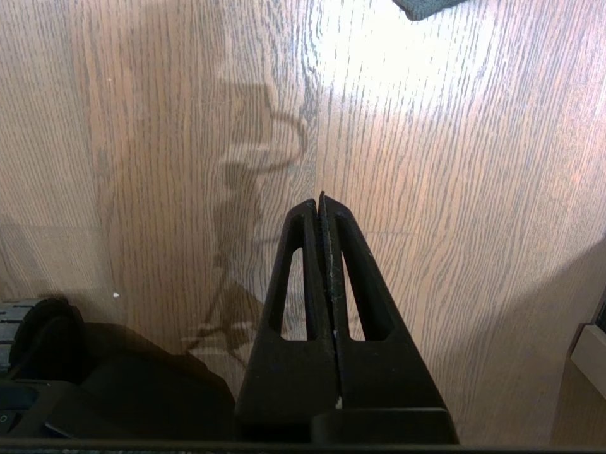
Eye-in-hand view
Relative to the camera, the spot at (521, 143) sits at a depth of 44.5 cm.
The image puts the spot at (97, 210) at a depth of 46.0 cm.
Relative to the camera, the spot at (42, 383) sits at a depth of 36.0 cm.
